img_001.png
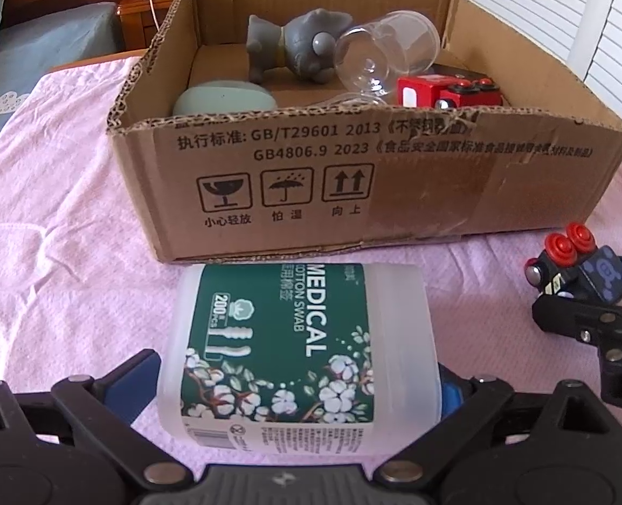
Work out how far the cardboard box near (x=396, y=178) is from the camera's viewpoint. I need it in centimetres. approx. 16.0 cm
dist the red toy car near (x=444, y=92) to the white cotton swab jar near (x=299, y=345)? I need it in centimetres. approx. 16.5 cm
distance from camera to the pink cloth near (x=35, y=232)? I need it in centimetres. approx. 18.7 cm
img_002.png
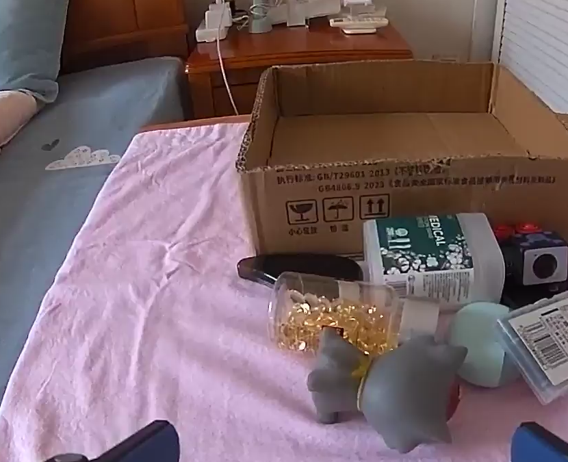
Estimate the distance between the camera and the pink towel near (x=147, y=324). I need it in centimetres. approx. 33.3 cm
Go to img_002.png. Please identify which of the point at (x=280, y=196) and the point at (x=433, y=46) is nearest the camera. the point at (x=280, y=196)
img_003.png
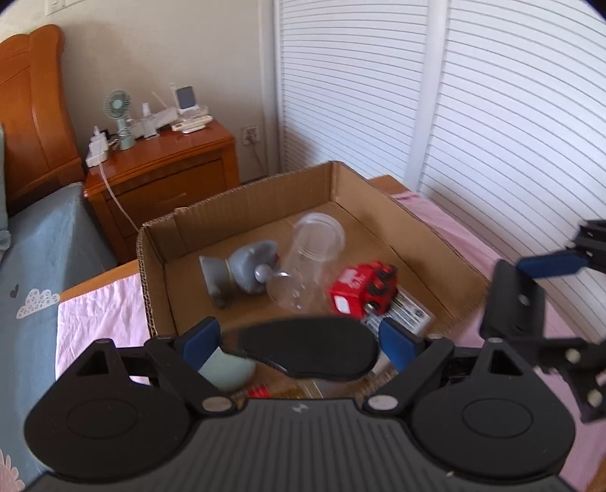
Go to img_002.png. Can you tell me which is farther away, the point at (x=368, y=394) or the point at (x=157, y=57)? the point at (x=157, y=57)
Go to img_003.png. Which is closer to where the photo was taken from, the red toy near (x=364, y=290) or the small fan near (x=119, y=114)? the red toy
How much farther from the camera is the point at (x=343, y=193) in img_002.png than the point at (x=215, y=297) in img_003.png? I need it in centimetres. 7.7 cm
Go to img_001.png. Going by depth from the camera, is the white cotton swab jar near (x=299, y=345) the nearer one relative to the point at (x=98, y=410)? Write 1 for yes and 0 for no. 0
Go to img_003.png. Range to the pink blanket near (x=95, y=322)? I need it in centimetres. approx. 25.9 cm
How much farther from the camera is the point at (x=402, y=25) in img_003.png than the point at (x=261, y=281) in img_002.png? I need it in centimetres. 10.7 cm
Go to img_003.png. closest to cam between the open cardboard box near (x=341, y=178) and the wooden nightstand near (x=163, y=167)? the open cardboard box
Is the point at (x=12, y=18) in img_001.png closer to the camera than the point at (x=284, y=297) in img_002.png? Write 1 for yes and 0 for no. 0
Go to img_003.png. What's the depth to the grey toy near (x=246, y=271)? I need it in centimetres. approx. 24.2 cm
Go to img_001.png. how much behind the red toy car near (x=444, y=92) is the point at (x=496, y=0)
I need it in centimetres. approx. 49.2 cm
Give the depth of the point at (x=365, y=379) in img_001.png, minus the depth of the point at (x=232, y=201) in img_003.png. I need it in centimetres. -20.0 cm
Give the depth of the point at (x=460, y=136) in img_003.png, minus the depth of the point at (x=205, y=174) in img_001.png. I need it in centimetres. 33.3 cm
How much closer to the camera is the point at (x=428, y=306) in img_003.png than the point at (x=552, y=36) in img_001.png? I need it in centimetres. 31.4 cm
